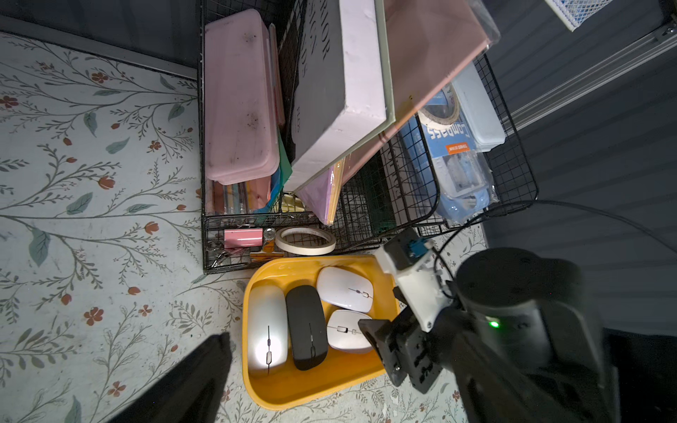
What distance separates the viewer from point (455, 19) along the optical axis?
0.563ft

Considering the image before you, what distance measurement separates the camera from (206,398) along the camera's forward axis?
8.3cm

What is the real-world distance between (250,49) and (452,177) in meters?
0.279

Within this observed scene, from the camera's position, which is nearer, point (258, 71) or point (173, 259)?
point (258, 71)

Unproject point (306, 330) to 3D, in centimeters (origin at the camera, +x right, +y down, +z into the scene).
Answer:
(-4.5, 16.2, 34.5)

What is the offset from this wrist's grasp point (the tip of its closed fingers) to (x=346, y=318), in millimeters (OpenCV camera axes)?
(15, 114, 292)

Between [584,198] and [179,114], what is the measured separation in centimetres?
84.1

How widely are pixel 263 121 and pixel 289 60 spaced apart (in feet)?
0.264

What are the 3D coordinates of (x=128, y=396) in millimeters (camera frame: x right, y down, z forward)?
(-232, 193, 263)

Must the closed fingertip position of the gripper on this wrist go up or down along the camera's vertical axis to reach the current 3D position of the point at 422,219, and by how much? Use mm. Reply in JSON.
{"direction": "up", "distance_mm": 43}

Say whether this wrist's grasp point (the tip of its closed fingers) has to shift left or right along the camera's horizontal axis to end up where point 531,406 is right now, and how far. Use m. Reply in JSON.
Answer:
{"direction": "right", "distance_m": 0.050}

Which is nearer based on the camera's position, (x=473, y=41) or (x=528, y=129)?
(x=473, y=41)

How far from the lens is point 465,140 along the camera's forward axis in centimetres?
30.0

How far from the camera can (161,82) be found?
366 mm

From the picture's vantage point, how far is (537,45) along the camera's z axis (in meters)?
0.486

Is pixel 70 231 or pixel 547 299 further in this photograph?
pixel 70 231

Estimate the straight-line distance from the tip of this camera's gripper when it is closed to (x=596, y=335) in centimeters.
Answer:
14.3

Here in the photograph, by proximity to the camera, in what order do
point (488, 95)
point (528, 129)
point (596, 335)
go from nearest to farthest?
point (596, 335) → point (488, 95) → point (528, 129)

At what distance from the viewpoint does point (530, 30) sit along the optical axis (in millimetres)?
455

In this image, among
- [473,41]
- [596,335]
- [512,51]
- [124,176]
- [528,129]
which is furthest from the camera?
[528,129]

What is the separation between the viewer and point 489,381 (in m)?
0.074

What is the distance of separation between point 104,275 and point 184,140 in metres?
0.194

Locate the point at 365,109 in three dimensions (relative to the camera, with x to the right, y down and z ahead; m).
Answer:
(0.021, -0.071, 0.177)

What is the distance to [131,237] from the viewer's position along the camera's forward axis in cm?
29.9

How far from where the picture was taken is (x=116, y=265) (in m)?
0.286

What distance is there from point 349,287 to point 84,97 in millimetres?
450

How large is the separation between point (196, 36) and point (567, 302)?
508 millimetres
